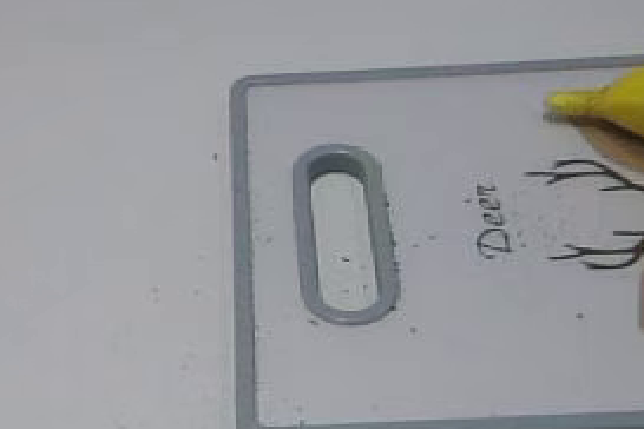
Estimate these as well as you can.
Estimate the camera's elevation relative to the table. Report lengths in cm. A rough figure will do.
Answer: 35
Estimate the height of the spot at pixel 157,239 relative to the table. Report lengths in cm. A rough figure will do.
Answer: 0
